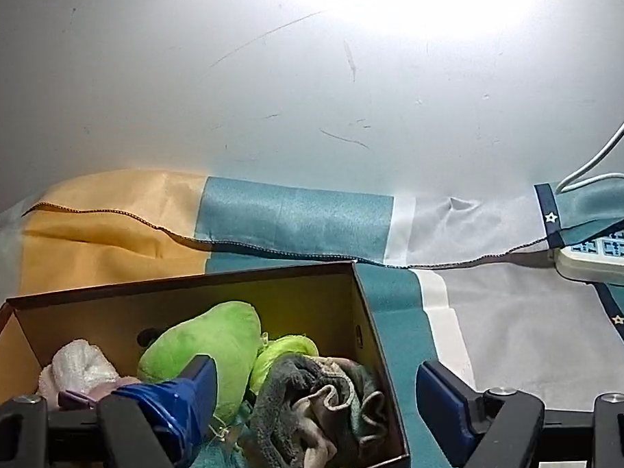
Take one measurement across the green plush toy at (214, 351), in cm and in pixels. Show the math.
True size ~ 6.7 cm
Edge pixels: (170, 328), (250, 371)
Size in pixels = sqrt((250 - 170)**2 + (371 - 328)**2) = 91 px
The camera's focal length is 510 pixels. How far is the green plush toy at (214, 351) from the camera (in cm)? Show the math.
Depth = focal length * true size / size in pixels = 510 * 6.7 / 91 = 37.5 cm
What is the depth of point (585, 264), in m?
0.536
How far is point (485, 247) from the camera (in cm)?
59.2
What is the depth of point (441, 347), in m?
0.477
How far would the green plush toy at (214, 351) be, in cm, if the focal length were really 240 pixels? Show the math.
Depth = focal length * true size / size in pixels = 240 * 6.7 / 91 = 17.7 cm
